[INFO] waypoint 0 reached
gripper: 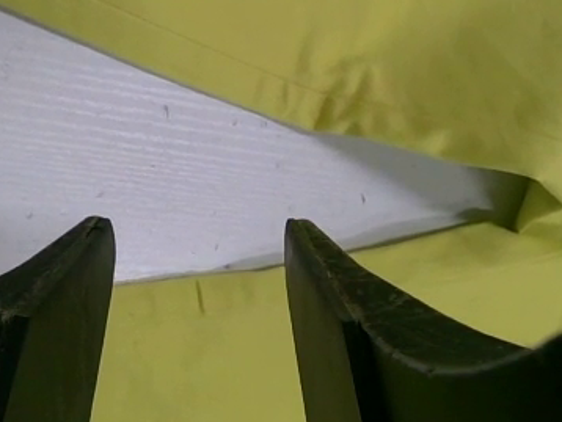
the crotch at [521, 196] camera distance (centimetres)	34.6
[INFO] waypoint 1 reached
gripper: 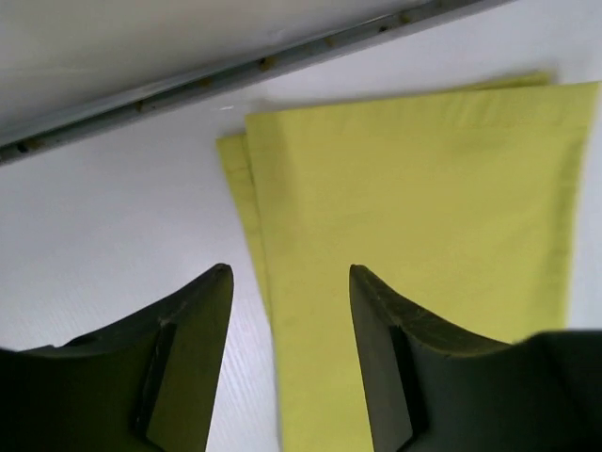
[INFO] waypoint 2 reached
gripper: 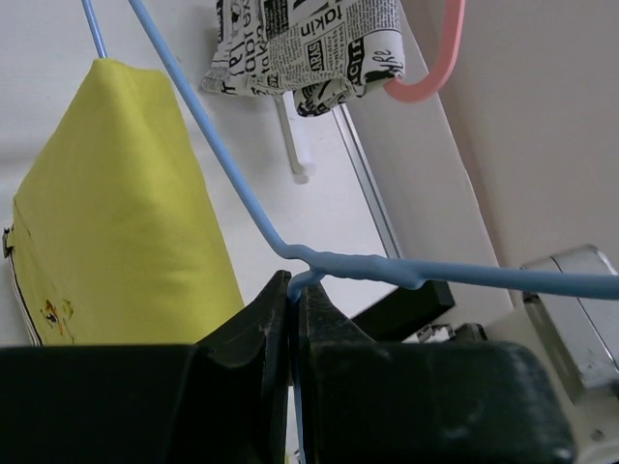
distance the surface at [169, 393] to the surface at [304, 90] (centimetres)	50.0
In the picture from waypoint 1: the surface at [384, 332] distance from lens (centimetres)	8.8
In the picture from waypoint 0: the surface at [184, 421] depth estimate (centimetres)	27.3
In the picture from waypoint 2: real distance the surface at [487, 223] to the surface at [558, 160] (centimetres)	15.4
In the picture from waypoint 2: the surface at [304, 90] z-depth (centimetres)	48.9
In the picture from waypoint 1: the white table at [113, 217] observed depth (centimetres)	23.6
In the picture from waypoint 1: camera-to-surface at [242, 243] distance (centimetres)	23.8
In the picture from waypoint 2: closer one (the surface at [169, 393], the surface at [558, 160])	surface at [169, 393]
